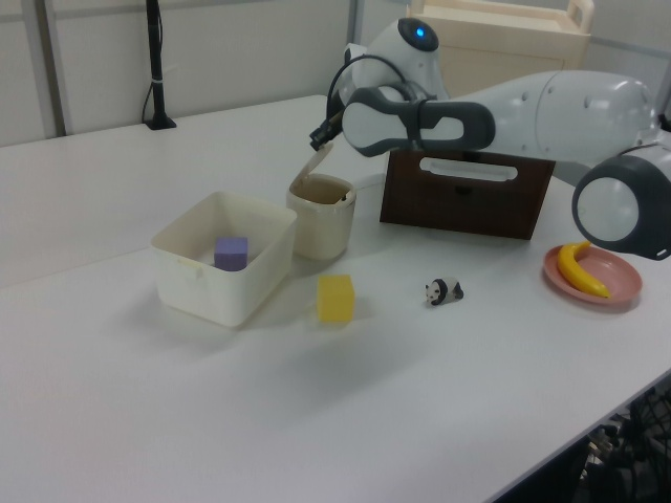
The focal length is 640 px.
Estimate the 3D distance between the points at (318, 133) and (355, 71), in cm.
15.0
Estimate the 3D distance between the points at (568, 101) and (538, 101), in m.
0.041
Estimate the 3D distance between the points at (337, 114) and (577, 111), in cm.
47.0
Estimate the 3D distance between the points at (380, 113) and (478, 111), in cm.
15.3
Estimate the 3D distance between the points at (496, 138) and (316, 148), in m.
0.489
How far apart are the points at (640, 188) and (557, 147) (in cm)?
14.1
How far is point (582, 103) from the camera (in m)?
0.717
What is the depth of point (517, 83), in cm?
79.2
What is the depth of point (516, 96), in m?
0.779
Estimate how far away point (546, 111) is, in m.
0.748
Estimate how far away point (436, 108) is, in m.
0.827
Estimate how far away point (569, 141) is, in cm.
73.9
